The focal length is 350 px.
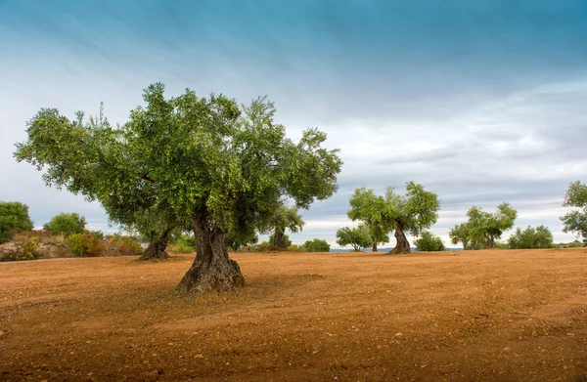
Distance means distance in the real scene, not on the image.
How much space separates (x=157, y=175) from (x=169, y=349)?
236 inches

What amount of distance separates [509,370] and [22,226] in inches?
2542

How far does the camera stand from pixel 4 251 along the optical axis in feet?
112

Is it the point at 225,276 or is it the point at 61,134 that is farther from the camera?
the point at 225,276

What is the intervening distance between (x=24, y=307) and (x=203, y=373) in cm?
971

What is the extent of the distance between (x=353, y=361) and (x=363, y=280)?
31.1 feet

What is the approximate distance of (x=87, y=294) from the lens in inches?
549

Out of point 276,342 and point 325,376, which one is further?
point 276,342

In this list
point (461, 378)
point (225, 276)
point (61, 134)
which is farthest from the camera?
point (225, 276)

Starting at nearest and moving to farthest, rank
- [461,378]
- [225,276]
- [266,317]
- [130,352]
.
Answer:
[461,378] < [130,352] < [266,317] < [225,276]

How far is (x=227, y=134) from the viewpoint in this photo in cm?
1333

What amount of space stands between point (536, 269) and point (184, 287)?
16.2 m

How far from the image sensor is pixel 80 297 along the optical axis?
43.6ft

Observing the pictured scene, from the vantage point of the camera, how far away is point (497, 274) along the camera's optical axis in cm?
1588

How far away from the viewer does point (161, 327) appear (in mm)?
8641

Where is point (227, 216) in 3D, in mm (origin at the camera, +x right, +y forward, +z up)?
(-2332, 12383, -898)

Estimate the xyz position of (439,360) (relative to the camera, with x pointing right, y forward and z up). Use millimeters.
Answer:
(2506, 6008, -2917)

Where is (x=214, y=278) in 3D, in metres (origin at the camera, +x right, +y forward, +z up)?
(-2.91, 12.96, -3.26)

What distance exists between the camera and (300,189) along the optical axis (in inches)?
514

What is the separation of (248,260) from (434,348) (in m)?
25.8

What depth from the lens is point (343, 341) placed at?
278 inches

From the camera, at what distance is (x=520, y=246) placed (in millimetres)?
51312

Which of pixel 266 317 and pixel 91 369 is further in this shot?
pixel 266 317
